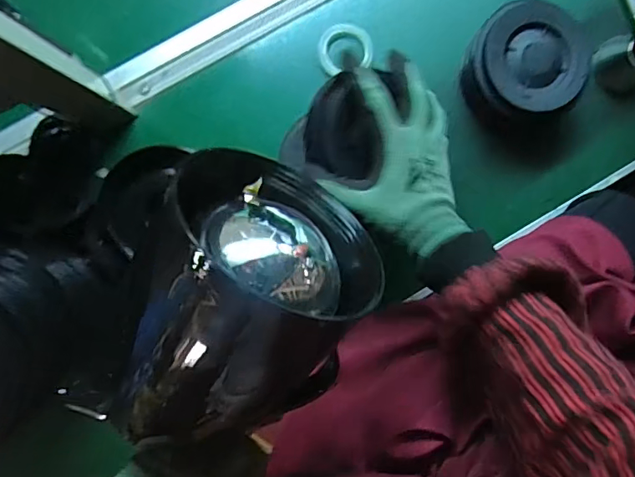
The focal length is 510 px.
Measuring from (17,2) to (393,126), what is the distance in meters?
0.431

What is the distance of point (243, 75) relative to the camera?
551 millimetres

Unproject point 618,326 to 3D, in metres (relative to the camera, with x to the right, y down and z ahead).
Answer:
(0.286, 0.083, 0.442)

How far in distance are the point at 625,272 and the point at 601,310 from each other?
0.155 feet

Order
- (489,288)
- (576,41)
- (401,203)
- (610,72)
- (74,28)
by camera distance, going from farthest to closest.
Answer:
(74,28)
(610,72)
(576,41)
(401,203)
(489,288)

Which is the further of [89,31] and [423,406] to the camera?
[89,31]

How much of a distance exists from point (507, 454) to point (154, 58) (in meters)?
0.506

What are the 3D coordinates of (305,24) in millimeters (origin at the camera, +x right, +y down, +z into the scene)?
(-9, -216, 531)

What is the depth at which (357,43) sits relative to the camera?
0.535 meters

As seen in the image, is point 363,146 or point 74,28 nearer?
point 363,146

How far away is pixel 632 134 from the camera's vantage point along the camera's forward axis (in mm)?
529

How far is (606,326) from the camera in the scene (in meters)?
0.462

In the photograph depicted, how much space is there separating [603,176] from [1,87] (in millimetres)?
593

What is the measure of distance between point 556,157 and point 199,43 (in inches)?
15.84

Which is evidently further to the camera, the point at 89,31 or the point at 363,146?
the point at 89,31

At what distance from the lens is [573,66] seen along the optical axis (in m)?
0.475

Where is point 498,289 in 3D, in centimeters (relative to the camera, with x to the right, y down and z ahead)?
(12.7, 3.6, 33.8)

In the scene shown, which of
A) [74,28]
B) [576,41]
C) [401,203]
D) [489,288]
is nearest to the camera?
[489,288]

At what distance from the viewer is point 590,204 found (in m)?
0.523

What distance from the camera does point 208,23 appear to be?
1.813 feet

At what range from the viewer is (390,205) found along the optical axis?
0.399 metres

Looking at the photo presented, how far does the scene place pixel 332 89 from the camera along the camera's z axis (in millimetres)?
413

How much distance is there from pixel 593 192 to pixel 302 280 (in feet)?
1.319
